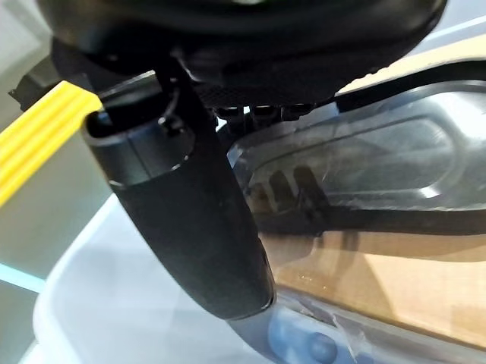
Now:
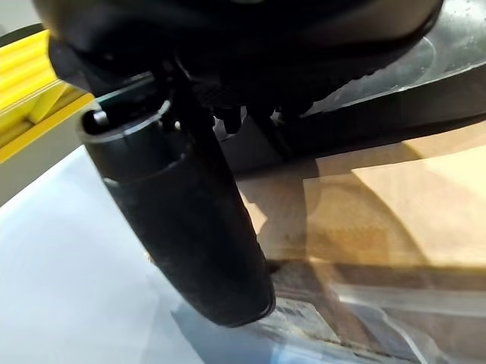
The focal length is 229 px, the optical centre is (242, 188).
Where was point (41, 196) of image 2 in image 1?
[112, 220]
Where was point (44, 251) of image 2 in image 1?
[118, 259]
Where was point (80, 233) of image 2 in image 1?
[139, 244]
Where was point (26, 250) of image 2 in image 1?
[107, 260]
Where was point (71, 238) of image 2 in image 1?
[134, 248]
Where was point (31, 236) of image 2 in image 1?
[109, 250]
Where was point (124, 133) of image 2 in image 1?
on the gripper
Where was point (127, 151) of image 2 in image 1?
on the gripper
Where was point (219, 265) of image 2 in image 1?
on the gripper
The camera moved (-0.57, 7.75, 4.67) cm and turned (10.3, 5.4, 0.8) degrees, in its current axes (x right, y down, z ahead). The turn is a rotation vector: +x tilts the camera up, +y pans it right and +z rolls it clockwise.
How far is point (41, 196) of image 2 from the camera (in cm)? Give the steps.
Match in image 1: (112, 220)
Lens distortion: small
With the camera's turn undone = (112, 220) rotated by (-10.3, -5.4, -0.8) degrees = (76, 269)
Disparity in y = 269 − 196 = 73 px
Pixels from centre = 269 − 188 = 81 px
Depth = (focal length × move down − pixels from centre × move ahead) / disparity = (229 × 7.75 − 81 × 4.67) / 73 = (1774.75 − 378.27) / 73 = 1396.48 / 73 = 19.1 cm
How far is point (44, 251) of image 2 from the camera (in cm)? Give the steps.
Match in image 1: (118, 259)
Lens distortion: small
With the camera's turn undone = (118, 259) rotated by (-10.3, -5.4, -0.8) degrees = (78, 316)
Disparity in y = 316 − 251 = 65 px
Pixels from centre = 316 − 188 = 128 px
Depth = (focal length × move down − pixels from centre × move ahead) / disparity = (229 × 7.75 − 128 × 4.67) / 65 = (1774.75 − 597.76) / 65 = 1176.99 / 65 = 18.1 cm
